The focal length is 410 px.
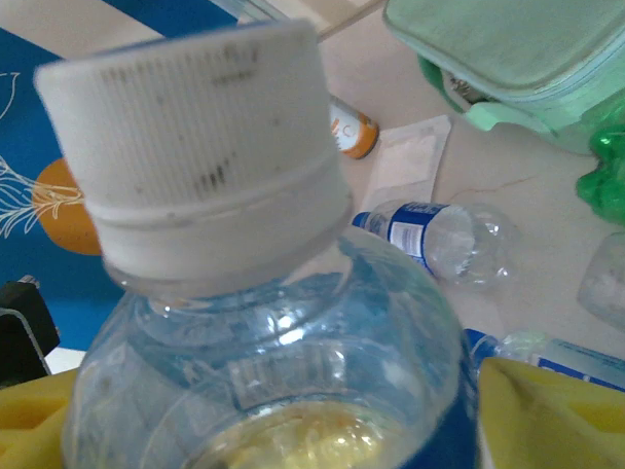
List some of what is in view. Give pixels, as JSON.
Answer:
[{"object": "small clear packet", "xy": [412, 159]}, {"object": "white cap", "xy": [201, 149]}]

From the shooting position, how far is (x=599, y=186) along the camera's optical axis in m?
0.222

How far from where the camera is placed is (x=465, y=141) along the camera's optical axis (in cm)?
37.3

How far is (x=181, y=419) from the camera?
6.4 centimetres

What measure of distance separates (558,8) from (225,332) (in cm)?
26.9

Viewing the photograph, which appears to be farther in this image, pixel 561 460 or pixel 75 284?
pixel 75 284

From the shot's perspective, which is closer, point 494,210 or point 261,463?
point 261,463

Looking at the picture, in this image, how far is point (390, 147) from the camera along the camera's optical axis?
452 millimetres

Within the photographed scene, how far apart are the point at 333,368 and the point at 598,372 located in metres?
0.185

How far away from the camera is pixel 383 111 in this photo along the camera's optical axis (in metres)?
0.492

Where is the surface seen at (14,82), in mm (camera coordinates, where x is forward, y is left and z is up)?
(550, 410, 209)

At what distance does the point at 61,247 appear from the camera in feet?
1.950

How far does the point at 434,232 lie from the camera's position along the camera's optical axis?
294 mm

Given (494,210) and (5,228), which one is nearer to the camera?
(494,210)

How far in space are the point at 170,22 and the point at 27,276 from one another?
0.451 metres

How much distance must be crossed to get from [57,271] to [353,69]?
1.732ft

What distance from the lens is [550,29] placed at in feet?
0.753

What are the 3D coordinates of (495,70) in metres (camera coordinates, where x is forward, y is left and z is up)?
(0.253, -0.116, 0.104)
